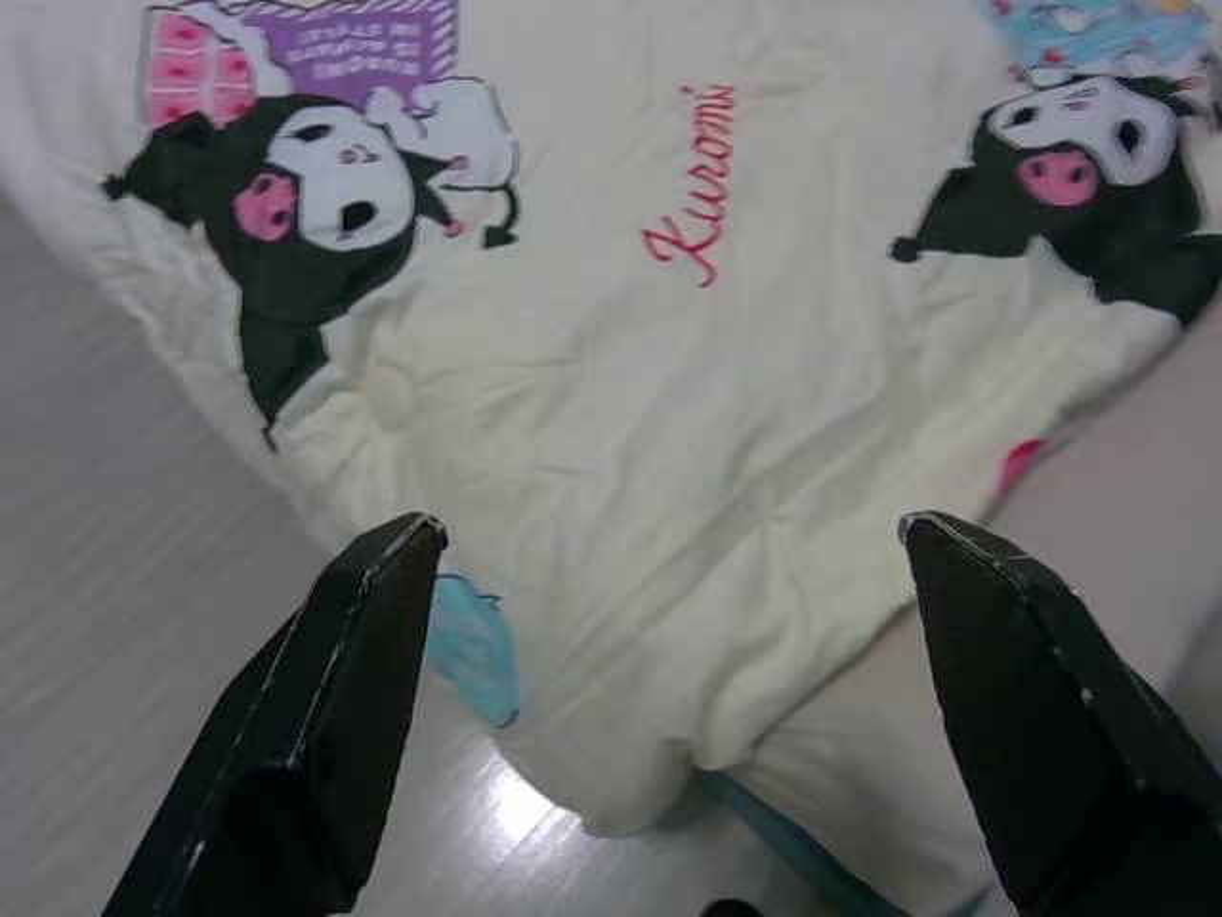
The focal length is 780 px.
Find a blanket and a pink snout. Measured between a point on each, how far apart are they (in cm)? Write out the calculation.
Blanket: at (531, 272), depth ≈ 41.9 cm
Pink snout: at (1062, 180), depth ≈ 44.1 cm
Difference across the image ≈ 30.5 cm
Depth difference = 44.1 - 41.9 = 2.2 cm
Straight-line distance = √(difference across the image² + depth difference²) = √(30.5² + 2.2²) = 30.6 cm
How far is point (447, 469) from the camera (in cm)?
40.5
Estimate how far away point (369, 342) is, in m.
0.420
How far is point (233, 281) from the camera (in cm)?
43.5
